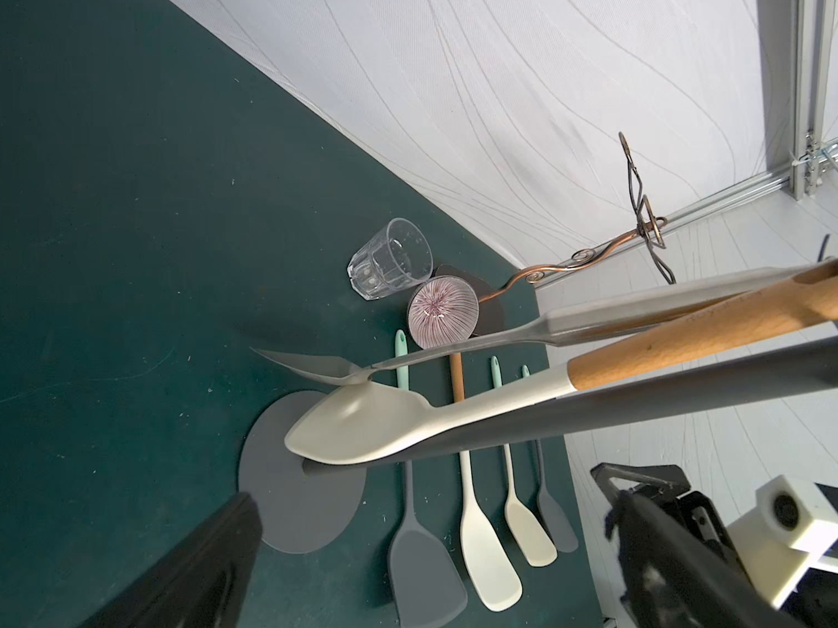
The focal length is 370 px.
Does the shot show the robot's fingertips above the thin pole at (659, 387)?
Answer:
No.
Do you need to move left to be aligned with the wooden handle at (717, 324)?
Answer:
No.
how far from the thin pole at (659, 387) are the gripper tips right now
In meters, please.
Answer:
roughly 0.140 meters
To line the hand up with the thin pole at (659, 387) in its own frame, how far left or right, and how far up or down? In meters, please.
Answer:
The gripper should go 0.109 meters to the right and 0.028 meters down.
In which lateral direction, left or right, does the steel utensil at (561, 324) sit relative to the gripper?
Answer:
Going by the photo, right.
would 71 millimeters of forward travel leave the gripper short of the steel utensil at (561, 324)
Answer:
Yes.
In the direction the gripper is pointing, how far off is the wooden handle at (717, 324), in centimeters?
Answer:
I'd say 7.3 centimeters.
